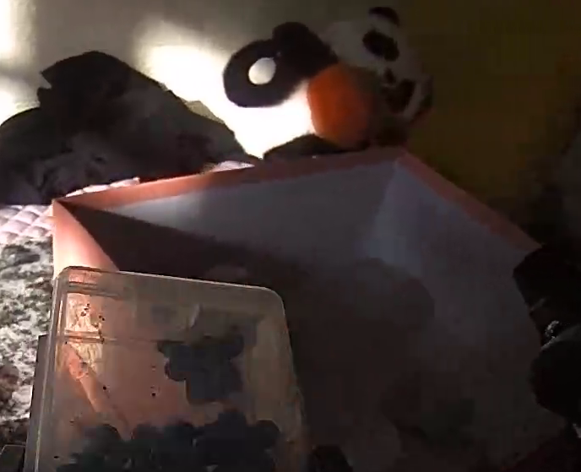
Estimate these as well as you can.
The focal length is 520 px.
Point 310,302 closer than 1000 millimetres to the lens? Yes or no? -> yes
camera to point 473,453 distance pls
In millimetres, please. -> About 430 millimetres.
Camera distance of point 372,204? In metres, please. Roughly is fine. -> The camera is 0.58 metres from point 372,204.
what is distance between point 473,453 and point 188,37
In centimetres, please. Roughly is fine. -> Somewhere around 62 centimetres.
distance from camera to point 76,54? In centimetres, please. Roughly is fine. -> 71 centimetres or so.
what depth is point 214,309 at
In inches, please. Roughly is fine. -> About 5 inches.
